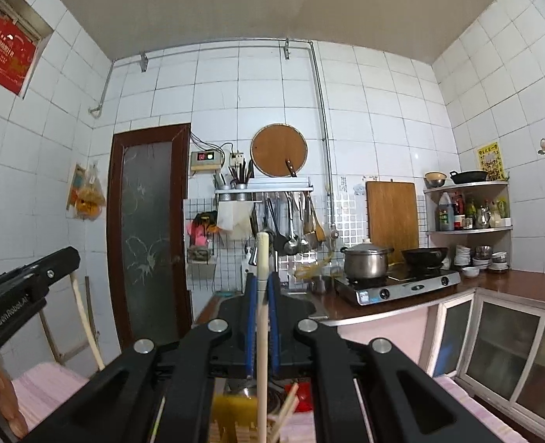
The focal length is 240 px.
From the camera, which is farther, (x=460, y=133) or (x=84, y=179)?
(x=460, y=133)

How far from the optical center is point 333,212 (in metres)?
1.52

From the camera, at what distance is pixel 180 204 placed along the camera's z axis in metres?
1.51

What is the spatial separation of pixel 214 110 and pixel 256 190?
678 mm

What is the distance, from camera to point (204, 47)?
156.5 cm

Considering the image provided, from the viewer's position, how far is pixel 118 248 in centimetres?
147.7

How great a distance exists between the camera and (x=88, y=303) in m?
1.40

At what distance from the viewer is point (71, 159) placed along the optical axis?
4.165ft

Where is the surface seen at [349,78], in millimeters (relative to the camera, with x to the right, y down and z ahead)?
(635, -1146, 1622)

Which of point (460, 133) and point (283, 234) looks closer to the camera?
point (283, 234)

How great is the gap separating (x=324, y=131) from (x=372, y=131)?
15.51 inches

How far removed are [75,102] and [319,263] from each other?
2146 mm

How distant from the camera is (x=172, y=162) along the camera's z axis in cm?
151.6

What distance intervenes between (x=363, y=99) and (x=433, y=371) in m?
1.95

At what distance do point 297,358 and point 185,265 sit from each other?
1.55 m

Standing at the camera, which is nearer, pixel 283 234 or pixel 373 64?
pixel 283 234

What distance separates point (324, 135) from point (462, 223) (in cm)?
122.0

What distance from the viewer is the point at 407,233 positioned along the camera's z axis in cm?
155.6

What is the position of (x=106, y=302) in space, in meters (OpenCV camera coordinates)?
(-1.266, 0.637, 1.448)

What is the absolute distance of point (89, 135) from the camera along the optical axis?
1449 mm

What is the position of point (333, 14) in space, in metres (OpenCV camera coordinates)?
(0.493, -1.556, 1.275)
